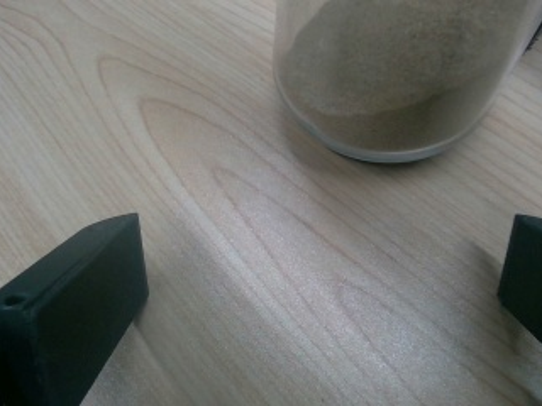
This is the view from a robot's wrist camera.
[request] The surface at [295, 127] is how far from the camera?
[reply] 13.0 centimeters.
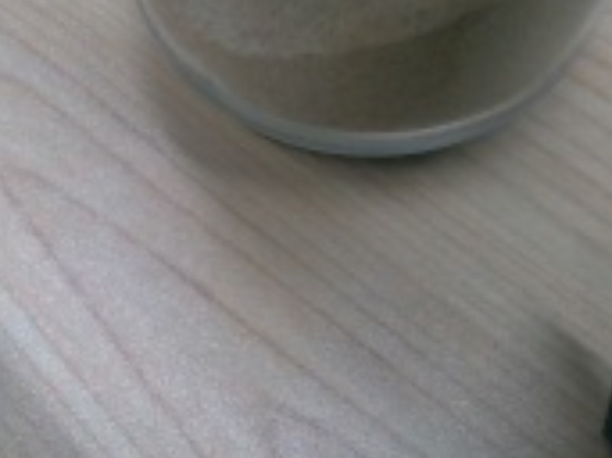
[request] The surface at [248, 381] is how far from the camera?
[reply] 11.0 centimeters.
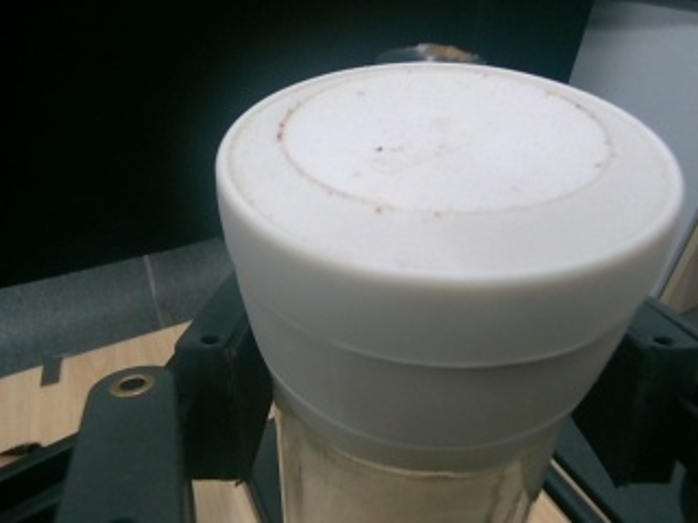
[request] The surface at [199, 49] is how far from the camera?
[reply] 116.7 centimeters.
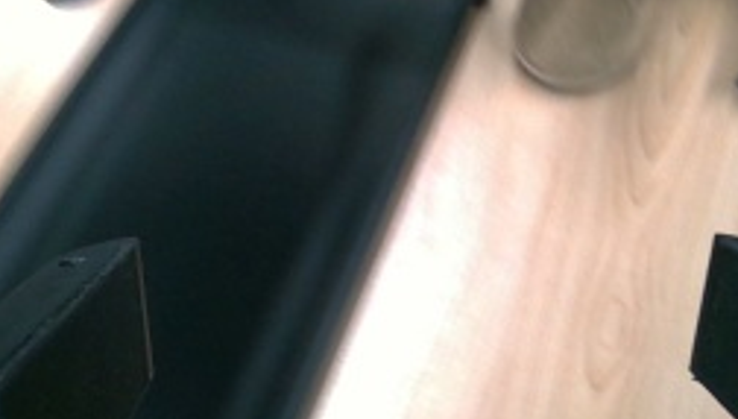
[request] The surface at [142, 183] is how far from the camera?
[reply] 35.0 centimeters.
